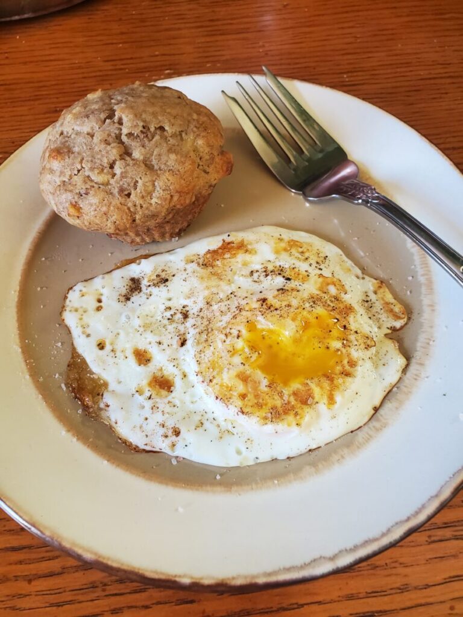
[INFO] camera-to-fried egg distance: 25.0 centimetres
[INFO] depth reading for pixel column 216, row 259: 27.2 centimetres
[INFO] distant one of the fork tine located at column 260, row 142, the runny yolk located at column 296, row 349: the fork tine
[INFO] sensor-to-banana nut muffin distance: 25.0 centimetres
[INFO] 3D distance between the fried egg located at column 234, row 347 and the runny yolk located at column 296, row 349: 2.2 centimetres
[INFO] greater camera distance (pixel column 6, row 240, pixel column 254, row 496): pixel column 6, row 240
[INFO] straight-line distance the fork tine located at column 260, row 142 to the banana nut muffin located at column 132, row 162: 6.7 centimetres
